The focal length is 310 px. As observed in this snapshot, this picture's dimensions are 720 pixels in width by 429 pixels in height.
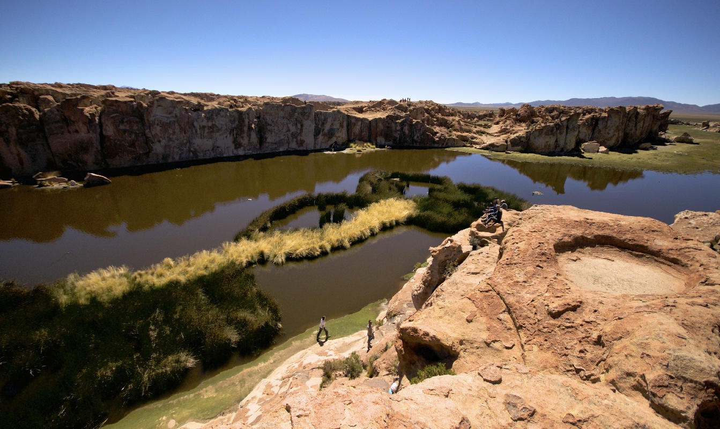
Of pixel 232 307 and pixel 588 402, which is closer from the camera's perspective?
pixel 588 402

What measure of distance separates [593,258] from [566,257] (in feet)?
1.99

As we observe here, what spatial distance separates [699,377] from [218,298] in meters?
11.9

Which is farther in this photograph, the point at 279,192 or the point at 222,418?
the point at 279,192

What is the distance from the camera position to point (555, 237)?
6.87 m

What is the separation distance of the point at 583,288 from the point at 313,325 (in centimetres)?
857

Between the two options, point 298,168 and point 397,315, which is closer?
point 397,315

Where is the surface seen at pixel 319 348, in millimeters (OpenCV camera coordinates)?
(-1250, 4157, 9680)

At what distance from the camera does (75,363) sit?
824cm

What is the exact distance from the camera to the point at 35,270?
13641mm

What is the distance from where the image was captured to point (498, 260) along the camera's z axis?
6816 millimetres

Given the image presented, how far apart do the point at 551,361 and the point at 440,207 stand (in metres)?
17.4

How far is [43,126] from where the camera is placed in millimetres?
24594

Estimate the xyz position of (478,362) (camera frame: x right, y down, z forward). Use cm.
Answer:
(188, 234, 493)

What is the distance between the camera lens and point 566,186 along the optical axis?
30.1 metres

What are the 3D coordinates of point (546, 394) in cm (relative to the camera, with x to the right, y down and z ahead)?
(237, 229, 395)

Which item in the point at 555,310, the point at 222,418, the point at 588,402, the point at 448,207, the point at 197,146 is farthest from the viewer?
the point at 197,146

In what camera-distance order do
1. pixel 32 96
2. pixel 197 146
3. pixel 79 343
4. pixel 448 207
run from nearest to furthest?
pixel 79 343
pixel 448 207
pixel 32 96
pixel 197 146

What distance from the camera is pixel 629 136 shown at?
47.2 metres

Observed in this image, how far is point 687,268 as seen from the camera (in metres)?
6.03

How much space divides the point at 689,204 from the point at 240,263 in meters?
33.1

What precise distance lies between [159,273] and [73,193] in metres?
17.0

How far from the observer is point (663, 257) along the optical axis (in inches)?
253
